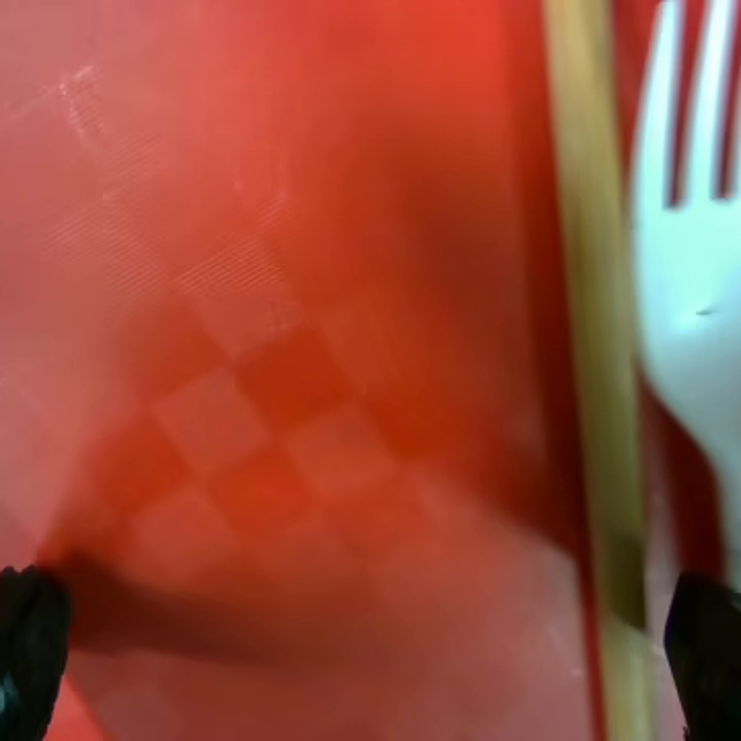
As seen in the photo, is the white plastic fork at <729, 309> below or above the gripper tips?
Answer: above
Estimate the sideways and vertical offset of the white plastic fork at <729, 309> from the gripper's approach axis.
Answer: 2.0 in right and 1.6 in up
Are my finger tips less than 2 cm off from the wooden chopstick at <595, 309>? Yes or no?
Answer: no
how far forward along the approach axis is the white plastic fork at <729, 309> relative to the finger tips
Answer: 0.5 in
